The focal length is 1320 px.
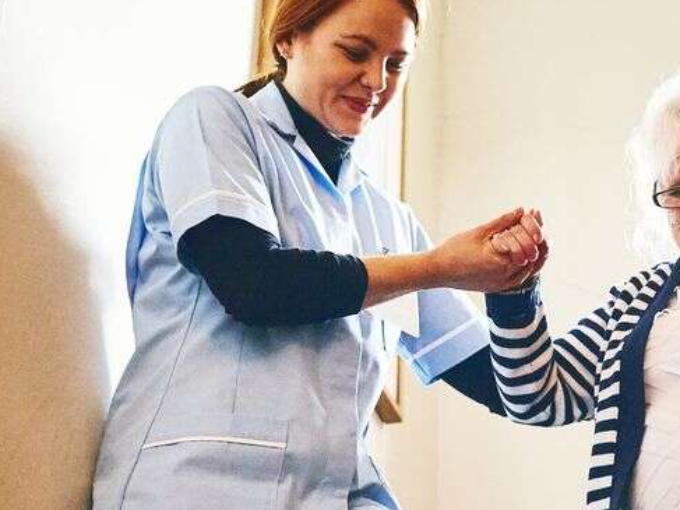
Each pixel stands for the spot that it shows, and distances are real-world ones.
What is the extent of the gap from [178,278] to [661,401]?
0.55 meters

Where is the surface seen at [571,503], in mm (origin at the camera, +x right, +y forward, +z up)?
(481, 2704, -520)

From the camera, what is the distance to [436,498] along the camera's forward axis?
2.82 meters

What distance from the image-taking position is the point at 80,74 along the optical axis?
152 cm

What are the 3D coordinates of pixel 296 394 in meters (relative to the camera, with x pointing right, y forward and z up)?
(-0.04, 1.32, -0.14)

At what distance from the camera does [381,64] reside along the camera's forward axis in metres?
1.50

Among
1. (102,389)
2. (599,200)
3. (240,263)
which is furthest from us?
(599,200)

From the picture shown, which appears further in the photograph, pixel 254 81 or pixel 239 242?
pixel 254 81

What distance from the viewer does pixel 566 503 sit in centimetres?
271

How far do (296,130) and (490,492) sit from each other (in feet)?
4.90

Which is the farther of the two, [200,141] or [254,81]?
[254,81]

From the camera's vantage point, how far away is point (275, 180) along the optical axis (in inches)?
55.8

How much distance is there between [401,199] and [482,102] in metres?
0.52

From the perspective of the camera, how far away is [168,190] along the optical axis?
132 centimetres

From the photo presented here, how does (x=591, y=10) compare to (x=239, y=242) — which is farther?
(x=591, y=10)

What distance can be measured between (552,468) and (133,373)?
1587 millimetres

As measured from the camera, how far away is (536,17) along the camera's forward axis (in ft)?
10.7

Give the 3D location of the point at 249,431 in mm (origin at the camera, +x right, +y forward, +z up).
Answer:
(-85, 1269, -167)

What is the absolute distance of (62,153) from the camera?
57.8 inches

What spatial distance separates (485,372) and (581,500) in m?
1.14

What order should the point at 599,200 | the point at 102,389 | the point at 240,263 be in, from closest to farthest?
the point at 240,263 → the point at 102,389 → the point at 599,200

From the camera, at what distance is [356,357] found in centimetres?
140

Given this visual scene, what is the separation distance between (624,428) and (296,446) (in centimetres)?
39
